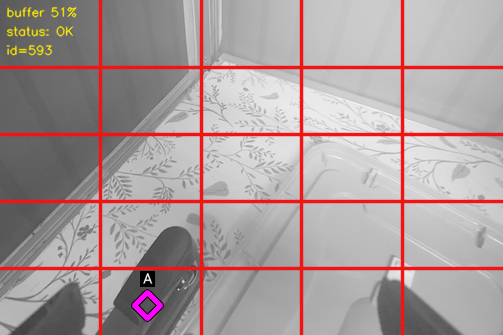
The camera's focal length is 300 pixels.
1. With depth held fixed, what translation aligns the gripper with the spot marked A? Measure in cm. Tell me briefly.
Shift 5.4 centimetres to the left and 10.1 centimetres down.
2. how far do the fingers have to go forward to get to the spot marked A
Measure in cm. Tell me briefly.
Close to 6.9 centimetres.
